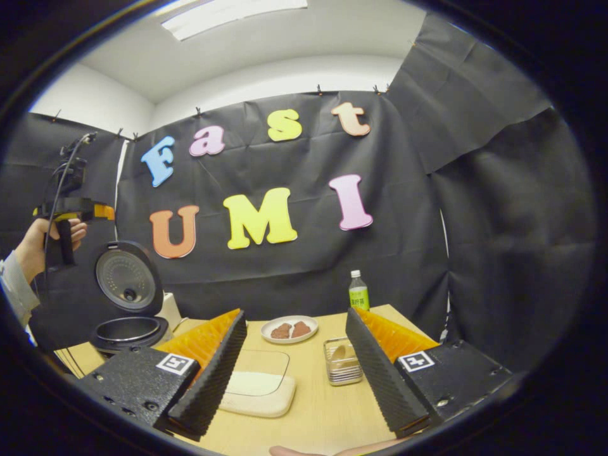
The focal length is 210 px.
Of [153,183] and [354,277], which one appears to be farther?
[153,183]

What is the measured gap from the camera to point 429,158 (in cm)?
84.1

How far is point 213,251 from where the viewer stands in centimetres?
93.2

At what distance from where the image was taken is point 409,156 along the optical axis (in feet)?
3.04

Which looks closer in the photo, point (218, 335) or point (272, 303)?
point (218, 335)

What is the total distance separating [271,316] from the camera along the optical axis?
89.9 centimetres

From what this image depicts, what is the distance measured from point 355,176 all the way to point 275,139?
1.580 feet

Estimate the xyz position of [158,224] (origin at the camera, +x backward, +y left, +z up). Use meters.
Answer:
(-0.910, 0.804, 0.027)

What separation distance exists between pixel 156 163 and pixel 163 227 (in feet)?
1.56

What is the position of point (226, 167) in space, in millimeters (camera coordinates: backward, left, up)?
(-980, 408, 369)

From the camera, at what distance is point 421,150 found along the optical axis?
34.79 inches

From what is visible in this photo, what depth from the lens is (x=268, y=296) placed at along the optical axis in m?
0.91

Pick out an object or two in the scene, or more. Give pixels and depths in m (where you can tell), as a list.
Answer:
- rice cooker (129, 303): 0.370 m
- green-labelled bottle (358, 292): 0.599 m
- clear holder (342, 361)
- plate (290, 329): 0.627 m

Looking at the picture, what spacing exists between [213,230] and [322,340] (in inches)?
30.17

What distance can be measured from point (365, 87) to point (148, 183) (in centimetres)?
162.1

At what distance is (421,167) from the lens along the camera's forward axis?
2.984ft

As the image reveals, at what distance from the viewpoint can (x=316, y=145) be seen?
1004 millimetres

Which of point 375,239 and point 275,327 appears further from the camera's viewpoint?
point 375,239
